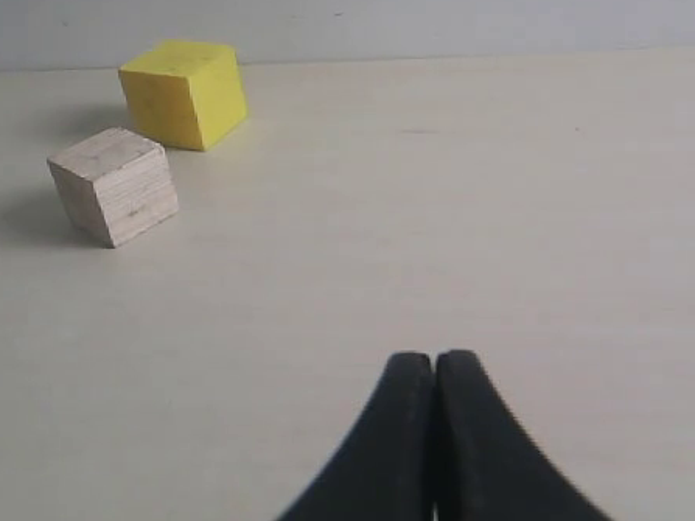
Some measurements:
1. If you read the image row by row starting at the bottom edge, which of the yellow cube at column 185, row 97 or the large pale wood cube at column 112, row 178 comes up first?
the large pale wood cube
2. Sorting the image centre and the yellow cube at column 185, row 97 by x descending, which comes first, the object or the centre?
the centre
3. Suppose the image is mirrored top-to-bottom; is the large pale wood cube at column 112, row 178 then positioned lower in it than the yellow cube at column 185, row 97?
no
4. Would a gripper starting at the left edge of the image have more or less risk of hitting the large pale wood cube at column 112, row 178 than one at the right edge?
more
